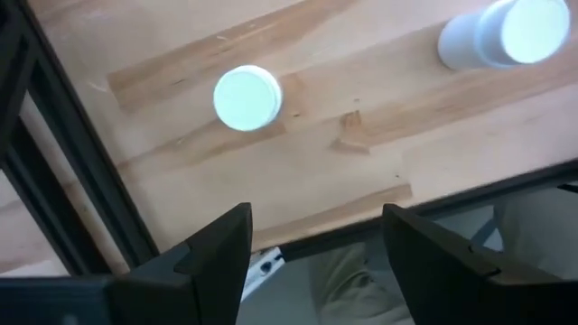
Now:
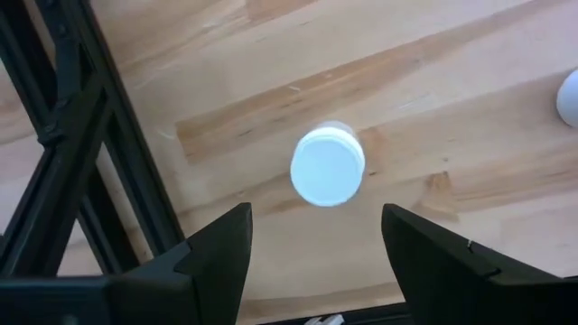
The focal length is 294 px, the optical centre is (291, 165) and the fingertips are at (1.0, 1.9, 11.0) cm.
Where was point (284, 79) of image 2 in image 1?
[212, 29]
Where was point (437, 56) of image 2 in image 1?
[345, 7]
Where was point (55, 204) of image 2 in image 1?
out of view
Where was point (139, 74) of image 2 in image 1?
[63, 23]
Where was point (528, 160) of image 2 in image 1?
[420, 98]
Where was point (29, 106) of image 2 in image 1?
out of view
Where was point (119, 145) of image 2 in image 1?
[49, 100]
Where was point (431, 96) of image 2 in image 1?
[341, 43]
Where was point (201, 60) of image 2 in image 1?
[130, 9]
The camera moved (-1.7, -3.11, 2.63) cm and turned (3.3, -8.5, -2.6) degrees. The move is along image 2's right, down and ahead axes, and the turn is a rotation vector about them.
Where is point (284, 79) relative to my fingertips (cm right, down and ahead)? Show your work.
In image 1: (212, 29)
Lens distortion: small
Corrected for the turn = (212, 29) rotated by (-3.3, 8.5, 2.6) degrees = (264, 50)
Shift in y = 50 - 79 = -29 px
Pixels from centre = 50 - 165 = -115 px
Depth = (focal length * move down - pixels from centre * move ahead) / shift = (294 * (-3.11) - (-115) * 2.63) / (-29) = (-914.34 - (-302.45)) / (-29) = -611.89 / (-29) = 21.1 cm
Right of the camera = (x - centre x) * depth / focal length = (284 - 291) * 21.1 / 294 = -0.5 cm
Down from the camera = (y - centre y) * depth / focal length = (79 - 165) * 21.1 / 294 = -6.2 cm
From the fingertips = (right, down, depth) - fingertips = (-0.5, -6.2, 21.1) - (1.0, 1.9, 11.0) = (-1.5, -8.1, 10.1) cm
Between the fingers? no
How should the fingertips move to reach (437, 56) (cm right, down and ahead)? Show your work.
In image 1: (345, 7)
Lens distortion: small
Corrected for the turn = (345, 7) rotated by (-3.3, 8.5, 2.6) degrees = (396, 26)
Shift in x = 396 - 437 = -41 px
Pixels from centre = 396 - 291 = 105 px
Depth = (focal length * move right - pixels from centre * move ahead) / shift = (294 * (-1.7) - 105 * 2.63) / (-41) = (-499.8 - 276.15) / (-41) = -775.95 / (-41) = 18.9 cm
Right of the camera = (x - centre x) * depth / focal length = (437 - 291) * 18.9 / 294 = 9.4 cm
Down from the camera = (y - centre y) * depth / focal length = (56 - 165) * 18.9 / 294 = -7.0 cm
From the fingertips = (right, down, depth) - fingertips = (9.4, -7.0, 18.9) - (1.0, 1.9, 11.0) = (8.4, -8.9, 7.9) cm
Between the fingers? no
